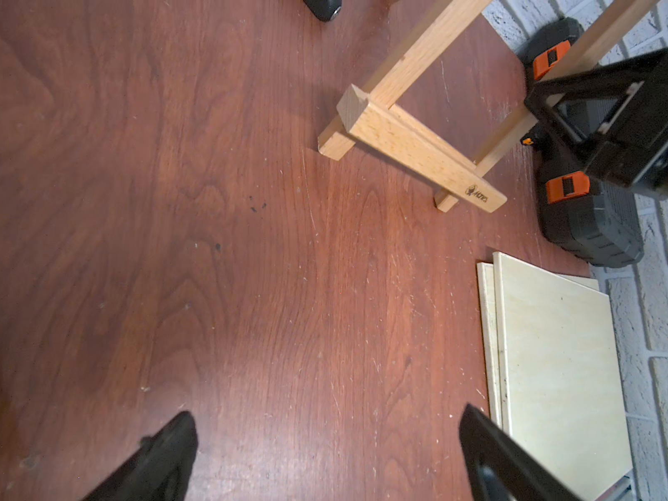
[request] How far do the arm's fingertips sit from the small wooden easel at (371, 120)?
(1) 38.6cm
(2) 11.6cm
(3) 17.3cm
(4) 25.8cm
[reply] 3
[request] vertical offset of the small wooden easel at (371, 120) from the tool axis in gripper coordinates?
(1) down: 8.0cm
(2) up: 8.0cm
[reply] 2
